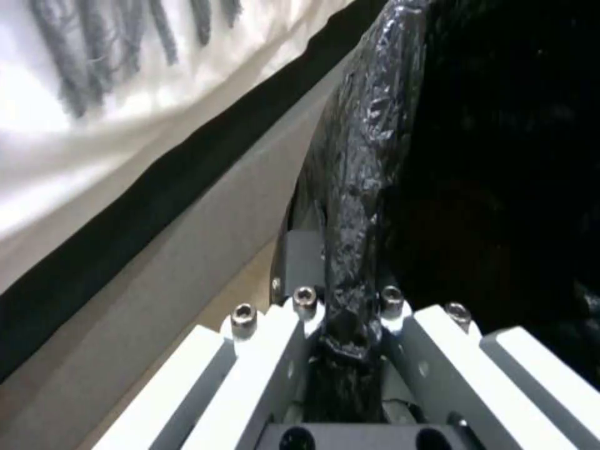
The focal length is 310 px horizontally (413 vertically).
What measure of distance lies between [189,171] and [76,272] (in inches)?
6.35

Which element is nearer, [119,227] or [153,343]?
[119,227]

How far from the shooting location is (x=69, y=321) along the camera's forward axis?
353mm

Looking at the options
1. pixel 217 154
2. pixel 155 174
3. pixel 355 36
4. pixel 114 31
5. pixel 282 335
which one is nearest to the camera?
pixel 282 335

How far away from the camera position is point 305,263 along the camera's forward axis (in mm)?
106

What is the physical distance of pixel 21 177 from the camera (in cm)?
23.9

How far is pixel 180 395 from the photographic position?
0.068 metres

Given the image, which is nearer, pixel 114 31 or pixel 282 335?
pixel 282 335

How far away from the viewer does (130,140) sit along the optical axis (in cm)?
30.8

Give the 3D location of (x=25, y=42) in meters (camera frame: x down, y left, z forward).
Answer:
(-0.101, 0.203, 0.223)

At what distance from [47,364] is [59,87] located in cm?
25.5

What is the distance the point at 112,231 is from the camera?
1.169 feet

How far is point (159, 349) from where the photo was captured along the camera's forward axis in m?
0.506

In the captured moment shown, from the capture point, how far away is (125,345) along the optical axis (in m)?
0.445

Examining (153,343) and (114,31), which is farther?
(153,343)

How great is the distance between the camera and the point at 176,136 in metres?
0.374

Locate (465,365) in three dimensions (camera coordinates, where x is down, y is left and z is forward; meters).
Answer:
(0.024, -0.039, 0.070)

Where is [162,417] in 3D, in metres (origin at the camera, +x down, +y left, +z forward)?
(0.031, 0.029, 0.064)

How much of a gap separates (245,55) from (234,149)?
11.7 cm

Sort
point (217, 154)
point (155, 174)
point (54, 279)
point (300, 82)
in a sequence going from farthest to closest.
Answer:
point (300, 82), point (217, 154), point (155, 174), point (54, 279)

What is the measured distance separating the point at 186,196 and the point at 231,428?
40.6 cm

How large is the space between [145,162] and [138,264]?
0.115 meters

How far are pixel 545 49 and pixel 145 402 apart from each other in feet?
0.704
